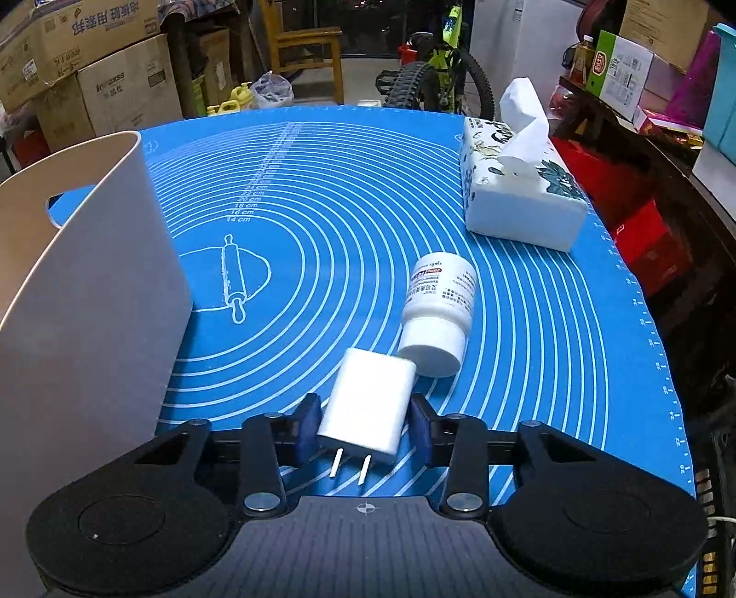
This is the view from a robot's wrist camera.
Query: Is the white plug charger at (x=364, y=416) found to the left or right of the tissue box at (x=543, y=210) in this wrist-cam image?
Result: Left.
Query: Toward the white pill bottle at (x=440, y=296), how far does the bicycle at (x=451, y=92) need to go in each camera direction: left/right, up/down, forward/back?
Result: Left by 0.162 meters, down by 0.526 meters, back by 0.486 meters.
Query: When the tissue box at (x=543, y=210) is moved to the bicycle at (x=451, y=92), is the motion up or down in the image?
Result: Up.
